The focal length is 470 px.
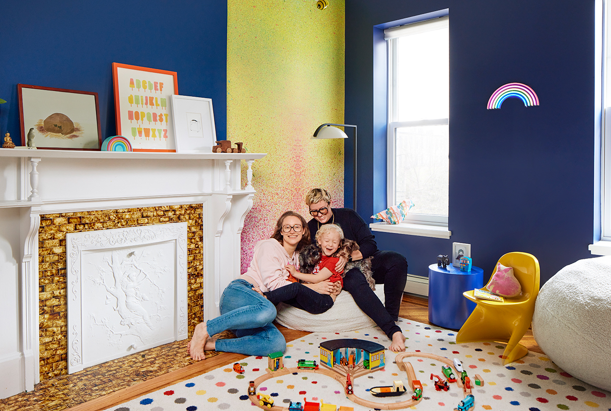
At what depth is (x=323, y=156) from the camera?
14.1 ft

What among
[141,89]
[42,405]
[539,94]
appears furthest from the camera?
[539,94]

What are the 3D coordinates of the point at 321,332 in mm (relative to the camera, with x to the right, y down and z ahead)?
(103, 834, 3046)

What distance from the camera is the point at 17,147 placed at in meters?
2.19

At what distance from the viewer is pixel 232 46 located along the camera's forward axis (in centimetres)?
347

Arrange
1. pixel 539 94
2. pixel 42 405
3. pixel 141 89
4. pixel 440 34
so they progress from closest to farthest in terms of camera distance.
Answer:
1. pixel 42 405
2. pixel 141 89
3. pixel 539 94
4. pixel 440 34

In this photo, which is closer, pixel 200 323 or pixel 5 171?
pixel 5 171

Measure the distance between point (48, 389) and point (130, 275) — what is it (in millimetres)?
703

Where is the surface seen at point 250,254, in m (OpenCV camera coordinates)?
(-0.43, 0.39, 3.69)

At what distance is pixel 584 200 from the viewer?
315 centimetres

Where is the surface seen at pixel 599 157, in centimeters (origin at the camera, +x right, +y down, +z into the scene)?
(197, -32, 318)

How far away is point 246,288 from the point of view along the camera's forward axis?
2839 mm

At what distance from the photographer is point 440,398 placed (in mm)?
2160

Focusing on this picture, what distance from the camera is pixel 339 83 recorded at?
175 inches

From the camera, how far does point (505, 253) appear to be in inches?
139

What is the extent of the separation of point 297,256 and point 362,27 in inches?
93.8

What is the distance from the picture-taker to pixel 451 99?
3799 millimetres

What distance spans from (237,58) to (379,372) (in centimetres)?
242

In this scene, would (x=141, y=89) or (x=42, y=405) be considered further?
(x=141, y=89)

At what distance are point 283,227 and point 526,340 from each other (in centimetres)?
171

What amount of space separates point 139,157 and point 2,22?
90 centimetres

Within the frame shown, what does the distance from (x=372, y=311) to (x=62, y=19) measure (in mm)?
2456

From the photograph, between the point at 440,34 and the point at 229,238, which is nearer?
the point at 229,238
